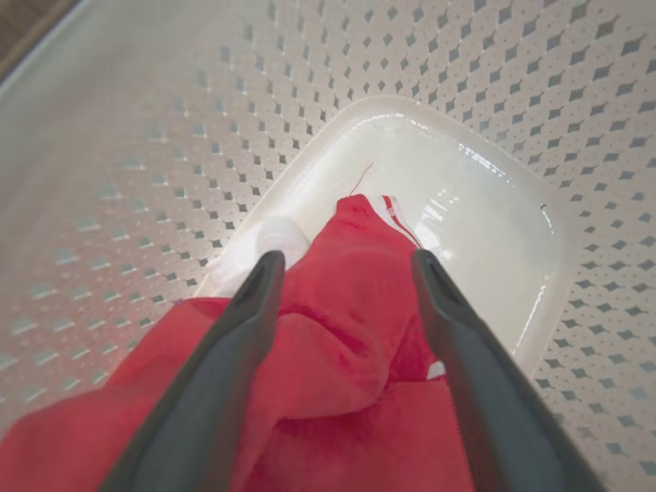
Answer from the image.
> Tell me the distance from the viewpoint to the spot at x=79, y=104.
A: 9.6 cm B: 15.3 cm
A
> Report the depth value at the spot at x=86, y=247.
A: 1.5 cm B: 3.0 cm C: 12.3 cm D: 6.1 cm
C
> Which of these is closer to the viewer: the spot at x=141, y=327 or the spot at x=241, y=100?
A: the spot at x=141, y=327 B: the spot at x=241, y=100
B
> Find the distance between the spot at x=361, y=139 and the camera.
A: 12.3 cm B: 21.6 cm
B
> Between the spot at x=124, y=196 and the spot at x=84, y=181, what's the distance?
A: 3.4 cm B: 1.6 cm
B
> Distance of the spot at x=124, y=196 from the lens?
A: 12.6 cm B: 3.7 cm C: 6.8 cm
A
